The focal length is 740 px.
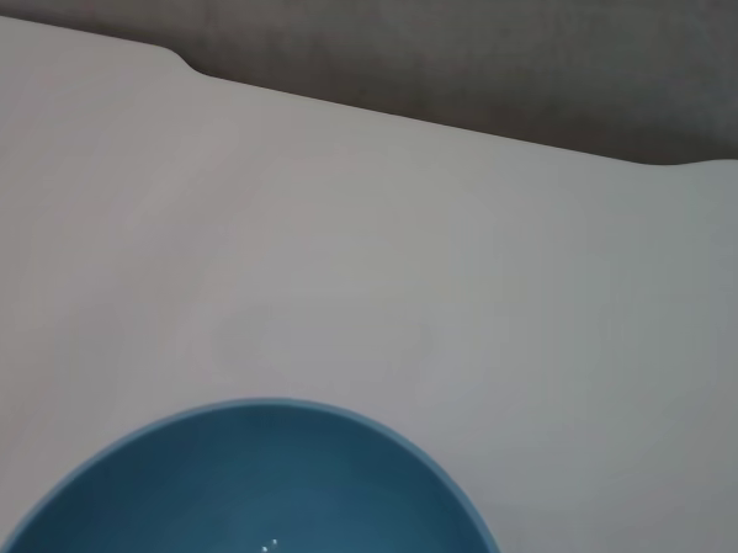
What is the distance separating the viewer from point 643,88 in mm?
461

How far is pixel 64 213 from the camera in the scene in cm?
45.3

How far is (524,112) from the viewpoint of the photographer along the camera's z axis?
0.506m

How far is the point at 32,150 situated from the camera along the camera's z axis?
1.659 ft

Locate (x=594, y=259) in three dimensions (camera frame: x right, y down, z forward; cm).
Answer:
(12.2, -0.9, 40.2)

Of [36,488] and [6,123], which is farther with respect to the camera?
[6,123]

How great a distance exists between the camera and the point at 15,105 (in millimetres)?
551

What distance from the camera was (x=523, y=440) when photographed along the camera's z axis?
0.321 meters

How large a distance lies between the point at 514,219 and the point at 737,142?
0.153 metres

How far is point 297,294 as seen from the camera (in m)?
0.393

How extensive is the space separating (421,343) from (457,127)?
0.738ft

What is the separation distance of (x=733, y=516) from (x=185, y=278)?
0.283 m

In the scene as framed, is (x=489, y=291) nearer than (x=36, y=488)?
No

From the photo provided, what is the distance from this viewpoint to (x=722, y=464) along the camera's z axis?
1.009ft

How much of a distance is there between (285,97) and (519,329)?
0.265 meters

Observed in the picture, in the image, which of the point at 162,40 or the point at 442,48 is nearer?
the point at 442,48

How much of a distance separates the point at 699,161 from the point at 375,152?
199 millimetres

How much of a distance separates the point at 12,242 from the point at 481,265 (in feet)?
0.880

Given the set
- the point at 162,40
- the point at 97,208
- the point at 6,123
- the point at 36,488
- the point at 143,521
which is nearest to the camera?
the point at 143,521

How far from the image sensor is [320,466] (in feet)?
0.915

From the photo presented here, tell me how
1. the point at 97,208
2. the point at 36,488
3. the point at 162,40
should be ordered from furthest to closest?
the point at 162,40 > the point at 97,208 > the point at 36,488

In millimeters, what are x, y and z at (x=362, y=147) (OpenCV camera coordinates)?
(-4, -85, 490)

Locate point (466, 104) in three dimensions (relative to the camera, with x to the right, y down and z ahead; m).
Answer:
(0.068, -0.120, 0.521)
